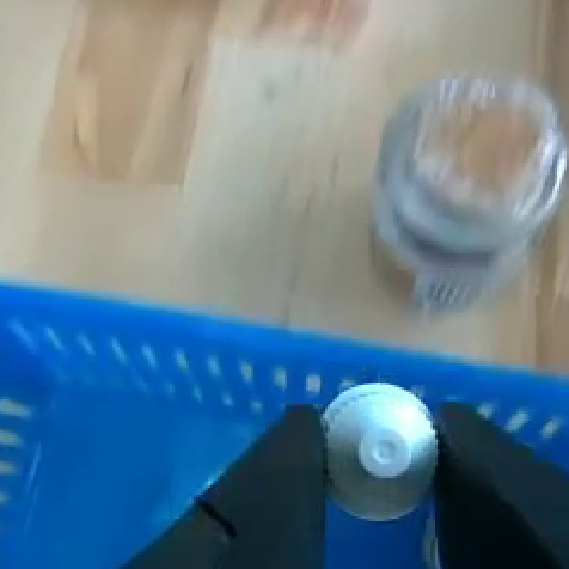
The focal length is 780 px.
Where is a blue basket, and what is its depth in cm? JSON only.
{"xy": [60, 412], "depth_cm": 20.0}
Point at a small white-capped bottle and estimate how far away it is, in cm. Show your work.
Pixel: (378, 424)
Edges: (375, 383), (387, 519)
Size in the image = √((387 - 375)² + (519 - 383)²) = 137 px
Real size ≈ 1.7 cm
Depth = focal length · real size / size in the image = 780 · 1.7 / 137 = 9.7 cm
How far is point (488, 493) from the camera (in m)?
0.08
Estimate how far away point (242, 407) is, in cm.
19.1
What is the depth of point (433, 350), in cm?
20.3
